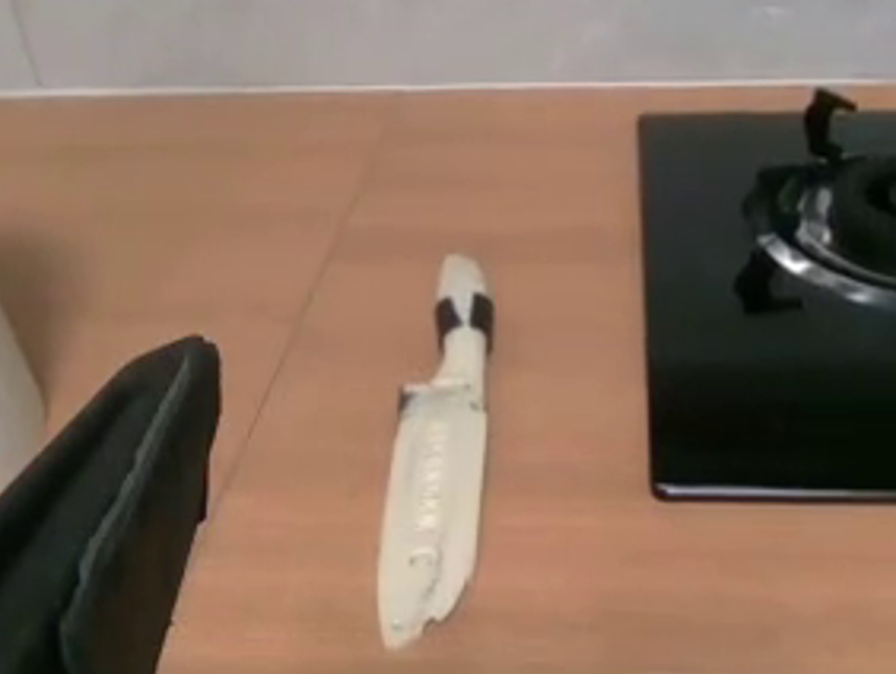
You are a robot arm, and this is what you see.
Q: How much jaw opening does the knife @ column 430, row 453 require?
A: 3.8 centimeters
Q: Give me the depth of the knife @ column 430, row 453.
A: 43.5 centimeters
